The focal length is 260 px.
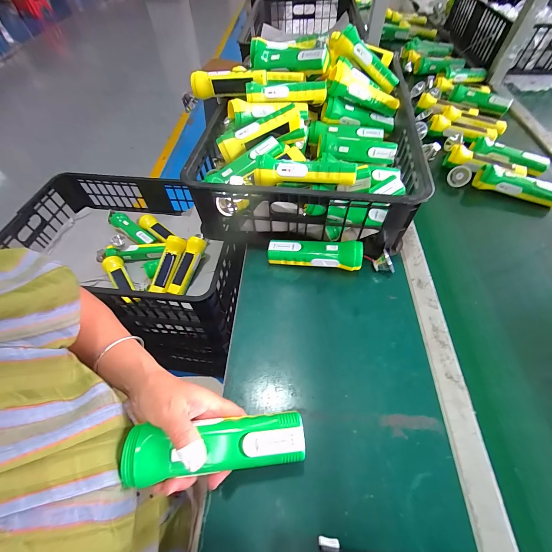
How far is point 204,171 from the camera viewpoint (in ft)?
1.645

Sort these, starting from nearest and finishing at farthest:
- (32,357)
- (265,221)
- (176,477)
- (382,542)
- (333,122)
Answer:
(32,357), (176,477), (382,542), (265,221), (333,122)

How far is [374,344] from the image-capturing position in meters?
0.398

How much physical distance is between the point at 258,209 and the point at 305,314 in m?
0.203

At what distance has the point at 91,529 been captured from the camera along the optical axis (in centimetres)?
18.9

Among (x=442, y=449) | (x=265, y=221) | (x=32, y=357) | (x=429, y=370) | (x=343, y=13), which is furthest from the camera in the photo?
(x=343, y=13)

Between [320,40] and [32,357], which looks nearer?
[32,357]

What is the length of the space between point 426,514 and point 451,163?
676 mm

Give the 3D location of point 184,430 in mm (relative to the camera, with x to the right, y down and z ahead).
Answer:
(-81, 136, 229)

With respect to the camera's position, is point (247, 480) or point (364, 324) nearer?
point (247, 480)

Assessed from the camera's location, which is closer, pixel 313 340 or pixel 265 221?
pixel 313 340

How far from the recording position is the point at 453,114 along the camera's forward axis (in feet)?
2.383

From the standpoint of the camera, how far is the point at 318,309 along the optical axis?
43.1 centimetres

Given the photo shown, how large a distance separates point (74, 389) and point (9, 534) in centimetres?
10.1

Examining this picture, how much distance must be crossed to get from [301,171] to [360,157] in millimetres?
221

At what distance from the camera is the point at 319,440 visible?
1.084 ft

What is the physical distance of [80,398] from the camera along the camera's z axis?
23.0 centimetres

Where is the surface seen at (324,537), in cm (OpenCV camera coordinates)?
(5.1, 27.9, 27.9)

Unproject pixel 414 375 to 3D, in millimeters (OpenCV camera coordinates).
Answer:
(198, 142, 374)

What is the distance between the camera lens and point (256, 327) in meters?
0.417

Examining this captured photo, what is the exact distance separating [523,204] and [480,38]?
866 millimetres

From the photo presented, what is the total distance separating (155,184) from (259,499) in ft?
2.680

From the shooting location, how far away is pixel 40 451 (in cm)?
17.6
